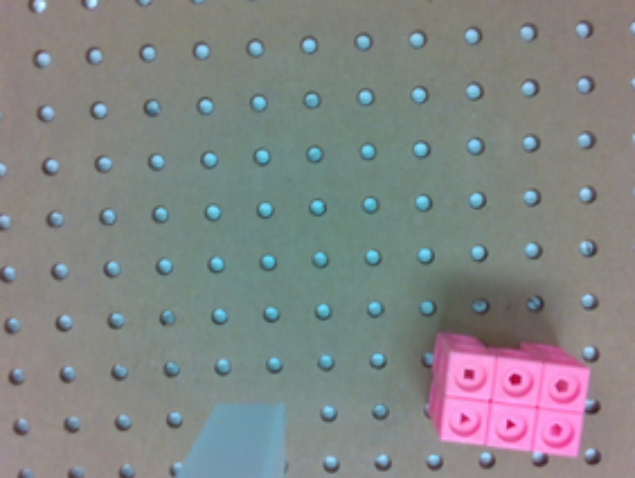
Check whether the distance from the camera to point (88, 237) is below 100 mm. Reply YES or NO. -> NO
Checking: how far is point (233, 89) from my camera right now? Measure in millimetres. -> 328
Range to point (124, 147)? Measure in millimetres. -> 332
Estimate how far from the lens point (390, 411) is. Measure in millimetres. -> 337
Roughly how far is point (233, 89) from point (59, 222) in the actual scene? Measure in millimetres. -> 106
